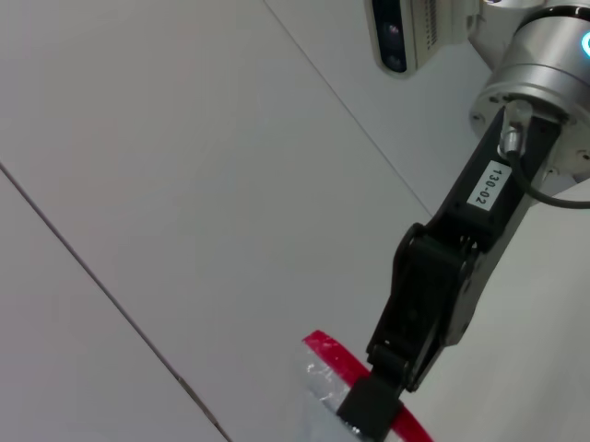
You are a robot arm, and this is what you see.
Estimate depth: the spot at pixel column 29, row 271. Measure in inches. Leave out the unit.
15.2
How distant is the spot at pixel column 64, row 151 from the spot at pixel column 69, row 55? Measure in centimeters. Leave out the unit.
8.9
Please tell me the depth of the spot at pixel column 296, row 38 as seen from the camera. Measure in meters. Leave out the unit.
0.560
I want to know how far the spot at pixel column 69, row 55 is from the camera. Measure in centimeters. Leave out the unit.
46.4
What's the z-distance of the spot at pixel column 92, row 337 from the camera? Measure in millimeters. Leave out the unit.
391
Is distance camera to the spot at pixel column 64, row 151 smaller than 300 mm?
no
